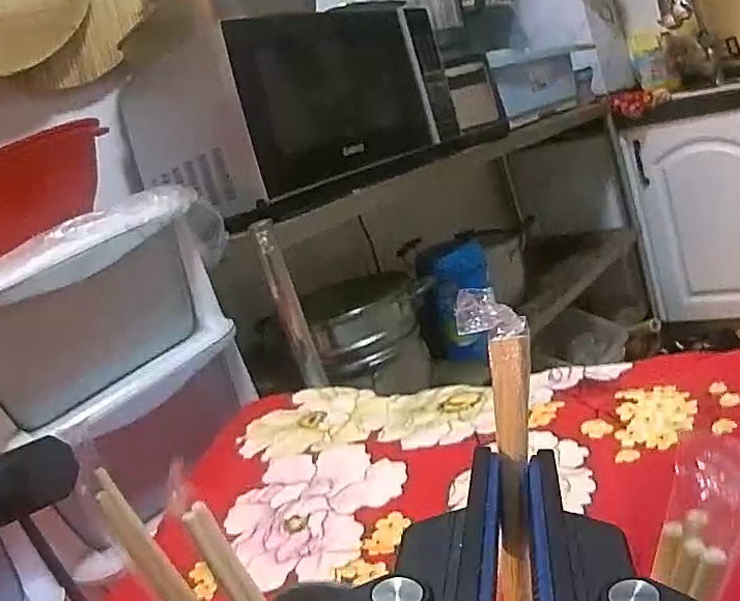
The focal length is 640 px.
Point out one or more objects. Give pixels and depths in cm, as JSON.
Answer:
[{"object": "microwave", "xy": [320, 98], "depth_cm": 88.9}]

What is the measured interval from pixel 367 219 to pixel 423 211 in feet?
0.698

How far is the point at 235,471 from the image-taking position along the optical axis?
22.62 inches

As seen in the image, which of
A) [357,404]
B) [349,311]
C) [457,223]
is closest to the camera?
[357,404]

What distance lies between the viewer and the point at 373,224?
1445 millimetres

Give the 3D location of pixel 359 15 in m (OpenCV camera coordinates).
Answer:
(-0.034, -0.454, 0.953)

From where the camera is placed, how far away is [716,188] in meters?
1.446

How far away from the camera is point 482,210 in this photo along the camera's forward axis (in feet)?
5.816

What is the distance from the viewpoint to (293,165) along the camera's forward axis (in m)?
0.846

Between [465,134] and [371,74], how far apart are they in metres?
0.259

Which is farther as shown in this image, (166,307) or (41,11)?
(41,11)

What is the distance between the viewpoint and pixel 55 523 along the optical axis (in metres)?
0.645

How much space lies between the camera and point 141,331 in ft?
2.354

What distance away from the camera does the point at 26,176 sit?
0.631 metres

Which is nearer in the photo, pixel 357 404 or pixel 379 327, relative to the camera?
pixel 357 404

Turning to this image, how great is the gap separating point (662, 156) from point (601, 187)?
0.658 ft

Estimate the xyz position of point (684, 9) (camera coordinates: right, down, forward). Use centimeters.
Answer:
(83.1, -82.5, 147.7)

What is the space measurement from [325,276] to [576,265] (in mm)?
595
